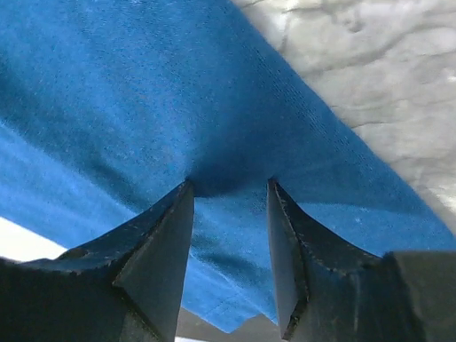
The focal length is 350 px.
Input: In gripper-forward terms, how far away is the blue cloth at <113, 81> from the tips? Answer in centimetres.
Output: 1.0 cm.
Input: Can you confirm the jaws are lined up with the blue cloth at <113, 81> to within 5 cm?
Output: No.
